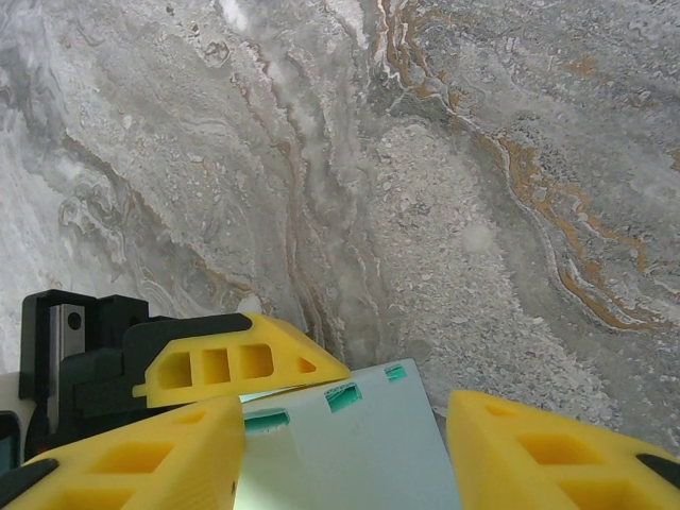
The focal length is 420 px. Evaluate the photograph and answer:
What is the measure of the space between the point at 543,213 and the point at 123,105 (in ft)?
0.966

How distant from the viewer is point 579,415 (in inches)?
5.87

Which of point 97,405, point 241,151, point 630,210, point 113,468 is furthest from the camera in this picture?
point 241,151

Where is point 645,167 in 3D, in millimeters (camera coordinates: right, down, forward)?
(106, -31, 143)

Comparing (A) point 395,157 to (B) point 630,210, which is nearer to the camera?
(B) point 630,210

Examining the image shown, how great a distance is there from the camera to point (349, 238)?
201 mm

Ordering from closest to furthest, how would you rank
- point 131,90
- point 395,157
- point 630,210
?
point 630,210, point 395,157, point 131,90

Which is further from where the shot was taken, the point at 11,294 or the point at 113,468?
the point at 11,294

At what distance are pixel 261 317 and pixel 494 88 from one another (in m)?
0.130

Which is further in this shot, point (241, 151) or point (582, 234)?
point (241, 151)

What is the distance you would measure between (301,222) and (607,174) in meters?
0.136

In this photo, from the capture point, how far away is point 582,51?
0.506 feet

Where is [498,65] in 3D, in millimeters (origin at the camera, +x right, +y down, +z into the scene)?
(65, -78, 170)

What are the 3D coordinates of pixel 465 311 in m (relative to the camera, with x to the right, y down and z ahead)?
(0.051, 0.023, 0.172)

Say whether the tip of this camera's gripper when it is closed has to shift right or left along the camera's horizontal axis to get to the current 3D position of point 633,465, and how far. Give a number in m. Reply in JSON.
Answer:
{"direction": "right", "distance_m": 0.042}

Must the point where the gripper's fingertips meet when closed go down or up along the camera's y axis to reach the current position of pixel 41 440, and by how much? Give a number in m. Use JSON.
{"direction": "down", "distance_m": 0.021}

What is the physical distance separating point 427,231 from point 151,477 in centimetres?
14.5

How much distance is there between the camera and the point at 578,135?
0.154 metres

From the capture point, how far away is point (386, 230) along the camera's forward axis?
192 millimetres

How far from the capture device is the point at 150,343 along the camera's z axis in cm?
13.0

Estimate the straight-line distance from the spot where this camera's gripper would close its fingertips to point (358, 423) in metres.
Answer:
0.036

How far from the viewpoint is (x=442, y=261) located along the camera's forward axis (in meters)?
0.178

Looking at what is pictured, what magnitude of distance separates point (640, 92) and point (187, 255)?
23.9 cm

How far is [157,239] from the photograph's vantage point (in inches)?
10.84

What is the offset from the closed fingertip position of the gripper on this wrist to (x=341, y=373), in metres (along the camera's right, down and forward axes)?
(-0.001, 0.003, 0.042)

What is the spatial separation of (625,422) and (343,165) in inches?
6.08

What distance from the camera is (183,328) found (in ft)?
0.435
